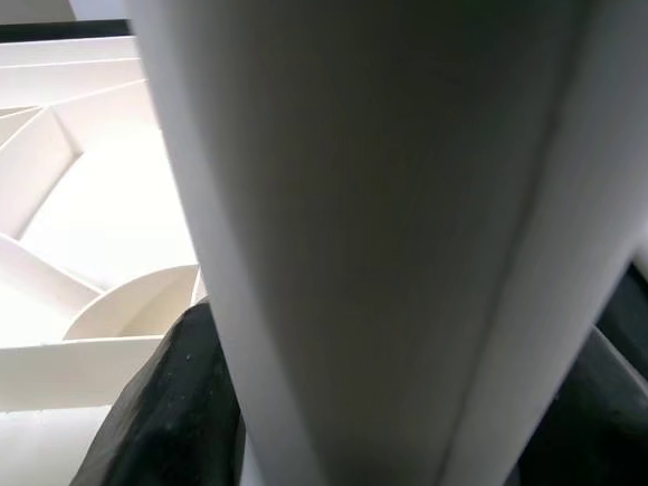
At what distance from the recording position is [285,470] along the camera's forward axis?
61 millimetres

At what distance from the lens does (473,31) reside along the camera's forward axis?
0.139ft

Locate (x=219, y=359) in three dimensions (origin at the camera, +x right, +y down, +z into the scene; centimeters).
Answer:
(-1.5, 1.6, 6.3)

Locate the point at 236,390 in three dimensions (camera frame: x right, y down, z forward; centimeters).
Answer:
(-1.2, 2.0, 6.2)

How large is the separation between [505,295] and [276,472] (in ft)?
0.13

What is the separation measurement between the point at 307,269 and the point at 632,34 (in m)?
0.04

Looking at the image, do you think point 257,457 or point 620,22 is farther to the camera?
point 257,457

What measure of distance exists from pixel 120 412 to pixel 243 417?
0.054 ft

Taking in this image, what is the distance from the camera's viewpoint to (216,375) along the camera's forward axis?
0.06 m

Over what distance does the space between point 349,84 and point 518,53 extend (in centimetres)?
1.6

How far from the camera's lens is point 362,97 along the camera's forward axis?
46 millimetres

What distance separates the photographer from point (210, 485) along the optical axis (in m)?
0.06

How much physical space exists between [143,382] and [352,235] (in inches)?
1.36

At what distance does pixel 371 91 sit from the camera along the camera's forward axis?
45 mm

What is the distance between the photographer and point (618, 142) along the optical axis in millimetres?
50

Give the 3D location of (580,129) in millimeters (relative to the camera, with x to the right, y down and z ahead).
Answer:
(27, -12, 47)

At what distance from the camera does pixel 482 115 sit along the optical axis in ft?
0.15

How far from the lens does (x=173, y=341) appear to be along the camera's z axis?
0.06m
